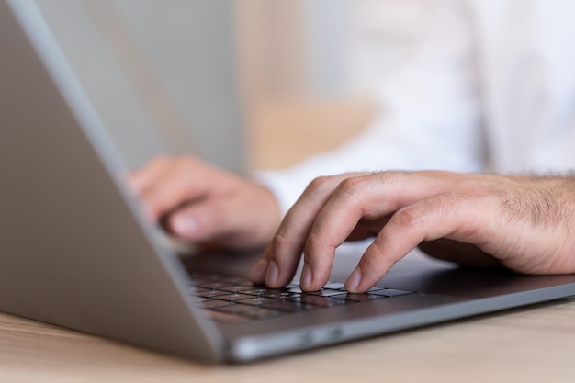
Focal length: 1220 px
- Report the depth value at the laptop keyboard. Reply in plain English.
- Approximately 650 mm.
